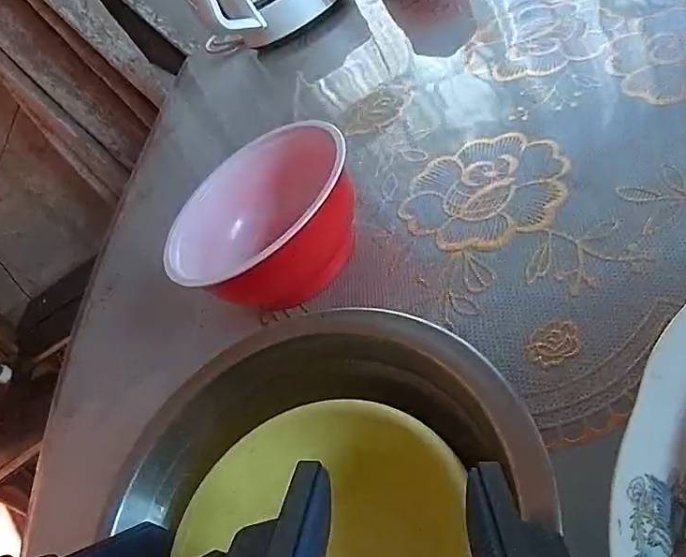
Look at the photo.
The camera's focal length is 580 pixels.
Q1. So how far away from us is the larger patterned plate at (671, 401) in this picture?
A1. 13.4 cm.

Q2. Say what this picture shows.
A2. The picture shows a gripper above a table set with a red bowl, a metal container holding something yellow, and part of a floral-patterned white dish.

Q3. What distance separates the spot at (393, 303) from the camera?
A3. 26.6 cm.

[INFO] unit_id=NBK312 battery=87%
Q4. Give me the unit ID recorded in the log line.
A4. The unit ID is NBK312.

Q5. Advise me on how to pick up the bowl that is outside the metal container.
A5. Grip it gently by the rim with one finger inside and one outside, then lift it slowly.

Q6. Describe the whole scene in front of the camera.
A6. A tabletop with a clear, shiny cover over a lace-like cloth with gold flower designs holds several dishes. A red bowl with a whitish inside sits tilted next to a round metal container with a yellow item inside it, and part of a white dish with a blue-grey floral pattern shows at the right edge. Dark gripper fingers reach in from the bottom, and worn wooden surfaces are visible to the left.

